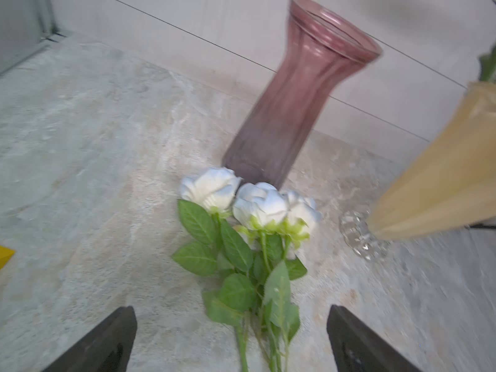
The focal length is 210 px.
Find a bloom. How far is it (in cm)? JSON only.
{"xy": [208, 189], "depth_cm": 24.3}
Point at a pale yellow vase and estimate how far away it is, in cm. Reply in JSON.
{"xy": [471, 180], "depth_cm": 20.8}
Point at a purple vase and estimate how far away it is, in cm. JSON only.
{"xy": [330, 49], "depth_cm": 18.6}
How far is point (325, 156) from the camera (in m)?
0.461
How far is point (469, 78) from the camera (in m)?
0.447
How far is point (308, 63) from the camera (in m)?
0.200
